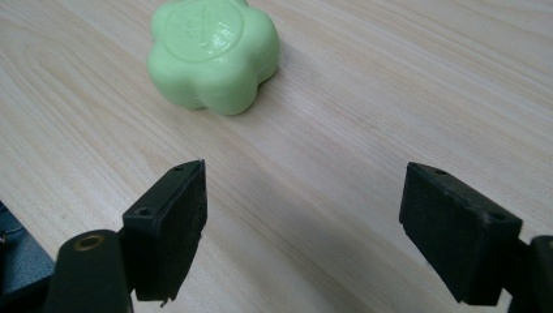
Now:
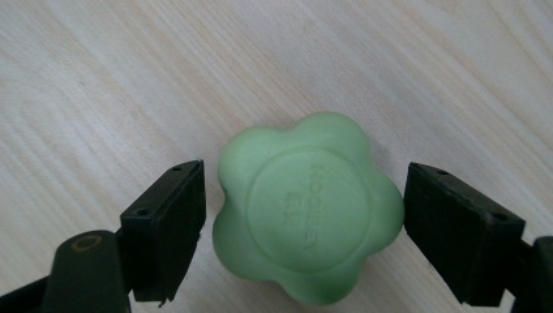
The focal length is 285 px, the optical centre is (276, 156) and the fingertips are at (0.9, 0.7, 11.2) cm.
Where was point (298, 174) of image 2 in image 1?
[193, 10]
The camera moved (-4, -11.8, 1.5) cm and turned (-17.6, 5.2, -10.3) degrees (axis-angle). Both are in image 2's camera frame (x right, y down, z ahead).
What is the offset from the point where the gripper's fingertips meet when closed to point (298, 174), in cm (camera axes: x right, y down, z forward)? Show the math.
In image 1: (193, 10)
Lens distortion: small
Without the rotation = (193, 10) rotated by (17.6, -5.2, 10.3) degrees = (183, -155)
Disparity in y = -155 - 174 = -329 px
Pixels from centre = -155 - 156 = -311 px
Depth = (focal length * move down - pixels from centre * move ahead) / disparity = (285 * (-11.8) - (-311) * 1.5) / (-329) = (-3363 - (-466.5)) / (-329) = -2896.5 / (-329) = 8.8 cm
Right of the camera = (x - centre x) * depth / focal length = (298 - 276) * 8.8 / 285 = 0.7 cm
Down from the camera = (y - centre y) * depth / focal length = (174 - 156) * 8.8 / 285 = 0.6 cm
Offset = (right, down, depth) - fingertips = (0.7, 0.6, 8.8) - (0.9, 0.7, 11.2) = (-0.2, -0.1, -2.4) cm
Between the fingers? yes
